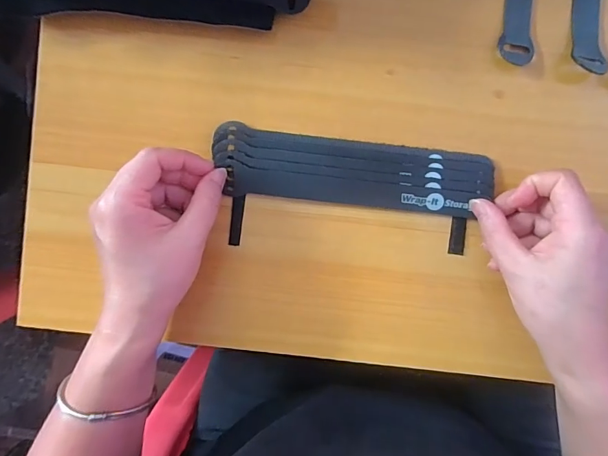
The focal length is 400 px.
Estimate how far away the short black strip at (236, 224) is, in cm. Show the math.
Endpoints: (239, 196), (233, 246)
Real size ≈ 3.7 cm
Size in the image = √((239 − 233)² + (246 − 196)²) = 50 px
Distance = focal length × real size ÷ size in the image = 400 × 3.7 ÷ 50 = 29.6 cm
